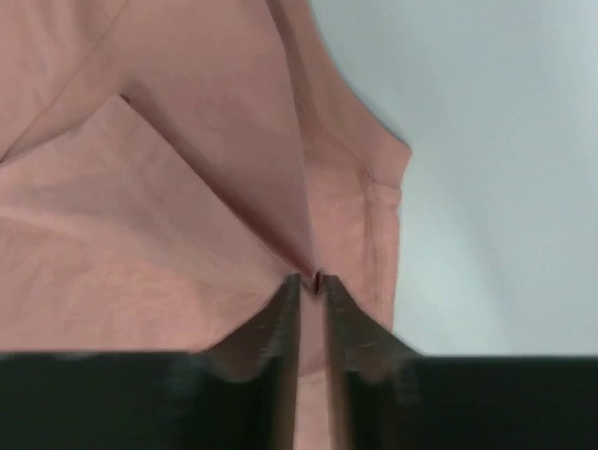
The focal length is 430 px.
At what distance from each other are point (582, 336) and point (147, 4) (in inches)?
13.39

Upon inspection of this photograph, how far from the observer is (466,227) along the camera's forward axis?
0.847ft

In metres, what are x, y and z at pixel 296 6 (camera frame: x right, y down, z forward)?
(-0.001, -0.114, 0.221)

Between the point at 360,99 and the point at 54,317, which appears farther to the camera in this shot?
the point at 54,317

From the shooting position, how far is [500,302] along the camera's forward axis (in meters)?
0.274

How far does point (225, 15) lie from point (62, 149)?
138 mm

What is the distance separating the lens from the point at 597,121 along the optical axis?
222 mm

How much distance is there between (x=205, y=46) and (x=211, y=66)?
0.035 ft

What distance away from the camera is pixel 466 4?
21.4cm

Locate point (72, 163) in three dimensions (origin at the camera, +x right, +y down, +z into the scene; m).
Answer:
(-0.148, -0.040, 0.279)

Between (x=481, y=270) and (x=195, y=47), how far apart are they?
0.721 feet

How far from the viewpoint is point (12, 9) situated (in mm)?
246

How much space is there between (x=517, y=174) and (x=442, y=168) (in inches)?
1.71

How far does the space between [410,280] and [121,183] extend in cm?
20.0

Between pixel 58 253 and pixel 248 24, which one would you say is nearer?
pixel 248 24

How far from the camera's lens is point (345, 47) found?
0.764 ft

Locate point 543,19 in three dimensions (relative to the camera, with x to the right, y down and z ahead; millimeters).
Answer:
(125, -105, 210)

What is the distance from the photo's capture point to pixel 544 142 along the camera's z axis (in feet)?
0.759

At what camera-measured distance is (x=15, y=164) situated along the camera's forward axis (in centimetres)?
28.2

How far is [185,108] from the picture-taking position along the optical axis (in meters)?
0.253
